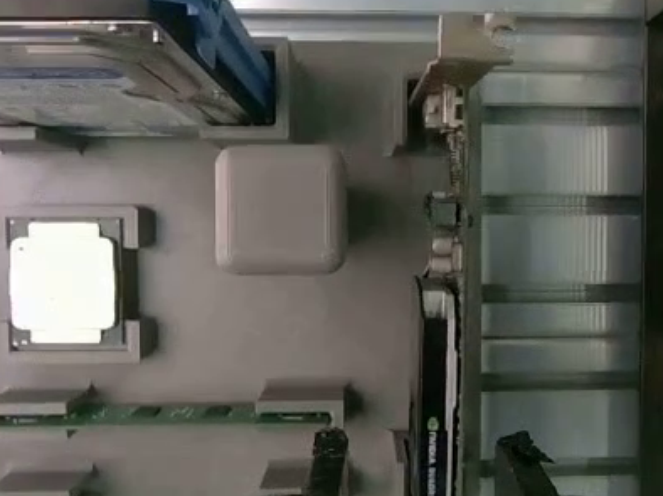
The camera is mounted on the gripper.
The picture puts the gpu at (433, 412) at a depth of 21 centimeters.
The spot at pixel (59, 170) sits 29 centimeters from the camera.
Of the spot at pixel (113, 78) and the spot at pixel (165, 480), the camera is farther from the spot at pixel (165, 480).
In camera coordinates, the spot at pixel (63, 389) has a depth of 29 centimeters.
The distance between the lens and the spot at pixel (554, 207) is 29 centimeters.
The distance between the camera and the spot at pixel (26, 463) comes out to 30 centimeters.
